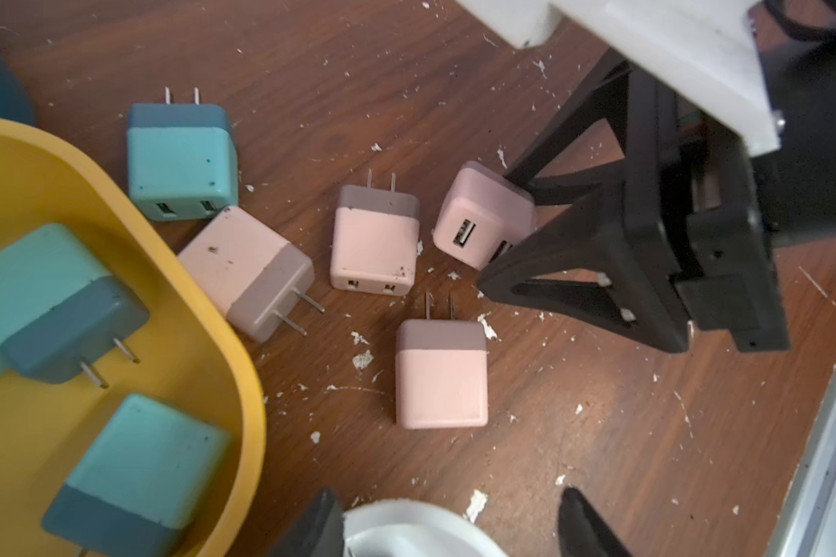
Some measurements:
**Would at least one of these be false in the camera view: 'the teal-blue plug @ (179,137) is right of the gripper', 'the gripper is left of the teal-blue plug'?
(A) yes (B) no**
A

**If I push the teal-blue plug from its right side, will it move away from the centre or toward the centre of the photo?
(A) toward the centre (B) away from the centre**
B

**Which of the pale blue block @ (152,461) or the teal-blue plug would a wiper moving upward from the image's bottom border reach sooner?
(A) the pale blue block (B) the teal-blue plug**
A

**Which side edge of the image is the pale blue block @ (152,461) not close to, left or right?
(A) right (B) left**
A

